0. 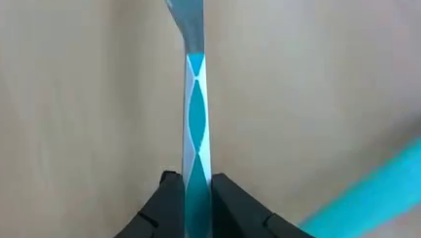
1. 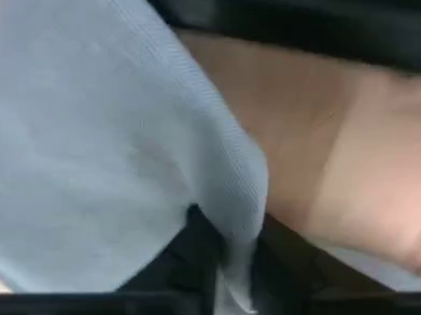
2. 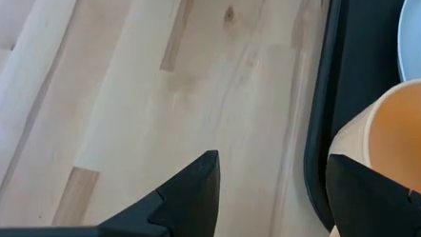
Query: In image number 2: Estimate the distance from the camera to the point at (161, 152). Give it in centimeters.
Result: In camera coordinates, the point at (161, 152) has a depth of 26.1 cm.
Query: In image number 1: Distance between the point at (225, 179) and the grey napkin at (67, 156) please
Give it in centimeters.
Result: The straight-line distance between the point at (225, 179) and the grey napkin at (67, 156) is 4.9 cm.
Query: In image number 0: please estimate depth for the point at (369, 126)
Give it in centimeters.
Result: Measured from the camera, the point at (369, 126) is 13.3 cm away.
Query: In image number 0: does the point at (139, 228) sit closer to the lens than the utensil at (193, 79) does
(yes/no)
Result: Yes
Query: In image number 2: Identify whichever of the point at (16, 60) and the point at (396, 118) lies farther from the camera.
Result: Of the point at (16, 60) and the point at (396, 118), the one farther from the camera is the point at (16, 60).
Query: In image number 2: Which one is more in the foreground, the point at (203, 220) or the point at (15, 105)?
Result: The nearer to the camera, of the point at (203, 220) and the point at (15, 105), is the point at (203, 220).
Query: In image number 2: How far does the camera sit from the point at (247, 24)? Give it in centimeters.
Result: The point at (247, 24) appears at a camera distance of 28.4 cm.
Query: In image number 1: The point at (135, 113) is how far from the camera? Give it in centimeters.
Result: Measured from the camera, the point at (135, 113) is 9.7 cm away.
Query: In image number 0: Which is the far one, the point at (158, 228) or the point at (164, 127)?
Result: Of the point at (158, 228) and the point at (164, 127), the one farther from the camera is the point at (164, 127).
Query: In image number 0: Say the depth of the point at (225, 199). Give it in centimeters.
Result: The point at (225, 199) sits 8.3 cm from the camera.
